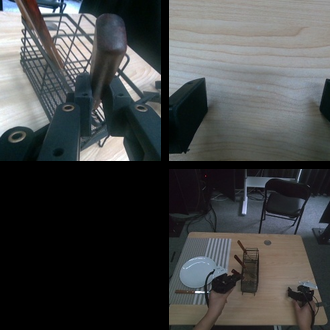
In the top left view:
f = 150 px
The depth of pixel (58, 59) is 177 millimetres.
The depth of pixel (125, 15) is 1377 millimetres.
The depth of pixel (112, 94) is 80 millimetres.
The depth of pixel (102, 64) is 67 millimetres.
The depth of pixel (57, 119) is 64 millimetres.
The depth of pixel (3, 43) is 345 millimetres.
